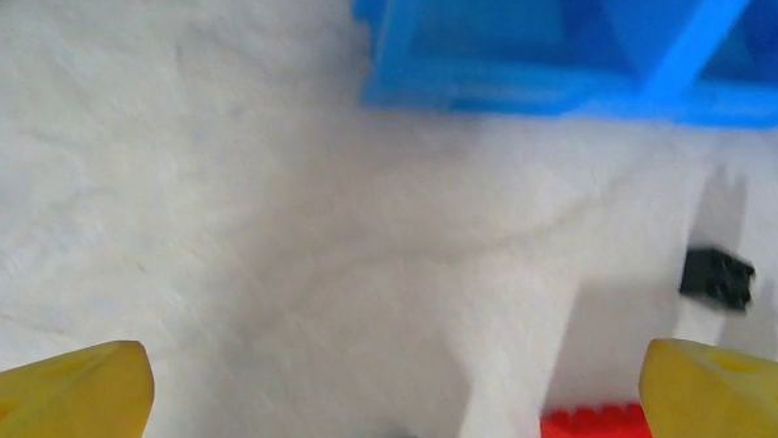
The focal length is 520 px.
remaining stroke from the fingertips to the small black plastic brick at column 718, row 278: 0.17 m
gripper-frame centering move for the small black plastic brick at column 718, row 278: Right: 0.19 m and down: 0.11 m
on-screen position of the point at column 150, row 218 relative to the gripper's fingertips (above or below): Above
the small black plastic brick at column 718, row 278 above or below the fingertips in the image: Above
